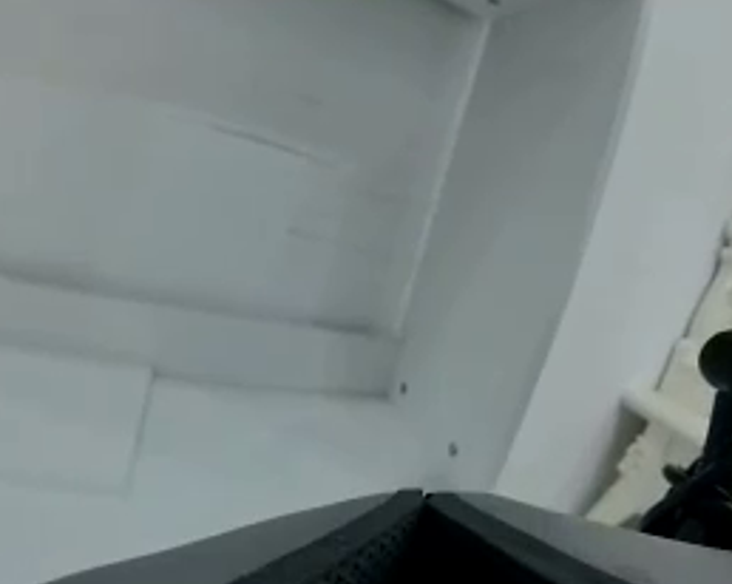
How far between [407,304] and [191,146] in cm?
31.5

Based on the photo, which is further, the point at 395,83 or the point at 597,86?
the point at 395,83

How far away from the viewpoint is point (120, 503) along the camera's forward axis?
0.270m

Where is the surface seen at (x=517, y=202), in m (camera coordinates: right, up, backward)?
(0.142, 0.085, -0.382)

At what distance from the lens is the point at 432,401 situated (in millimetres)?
462

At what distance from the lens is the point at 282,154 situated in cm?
45.0

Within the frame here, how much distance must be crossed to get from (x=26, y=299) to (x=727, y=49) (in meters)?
1.186

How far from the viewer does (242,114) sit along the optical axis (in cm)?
42.4

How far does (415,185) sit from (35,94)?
424 mm

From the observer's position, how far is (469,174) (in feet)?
1.524

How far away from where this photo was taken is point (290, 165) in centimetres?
45.7

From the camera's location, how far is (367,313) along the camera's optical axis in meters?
0.538

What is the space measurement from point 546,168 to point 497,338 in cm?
16.2

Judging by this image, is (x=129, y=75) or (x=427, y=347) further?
(x=427, y=347)

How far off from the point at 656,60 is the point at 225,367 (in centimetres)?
78.3

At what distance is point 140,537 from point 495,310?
34.2cm

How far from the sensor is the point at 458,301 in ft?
1.474

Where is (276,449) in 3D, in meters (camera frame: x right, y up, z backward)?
(-0.086, -0.148, -0.392)

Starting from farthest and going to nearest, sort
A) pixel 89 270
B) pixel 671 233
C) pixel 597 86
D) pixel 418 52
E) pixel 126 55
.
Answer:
pixel 671 233
pixel 418 52
pixel 89 270
pixel 126 55
pixel 597 86

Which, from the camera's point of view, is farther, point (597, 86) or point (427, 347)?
point (427, 347)

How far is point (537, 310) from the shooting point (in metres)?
0.343

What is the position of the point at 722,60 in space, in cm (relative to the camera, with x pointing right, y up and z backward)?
(68.7, 45.8, -61.1)

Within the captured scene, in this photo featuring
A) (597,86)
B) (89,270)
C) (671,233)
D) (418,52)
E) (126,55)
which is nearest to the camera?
(597,86)
